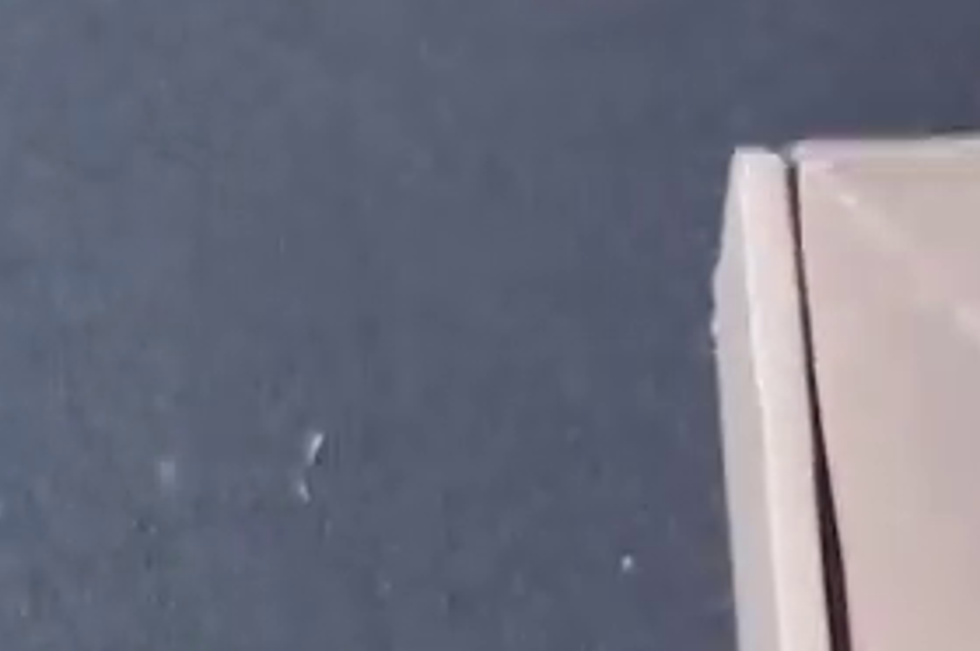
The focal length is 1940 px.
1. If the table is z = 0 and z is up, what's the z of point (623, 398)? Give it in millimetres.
0 millimeters.
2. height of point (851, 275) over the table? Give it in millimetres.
106 millimeters.
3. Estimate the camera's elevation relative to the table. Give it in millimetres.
322 millimeters.
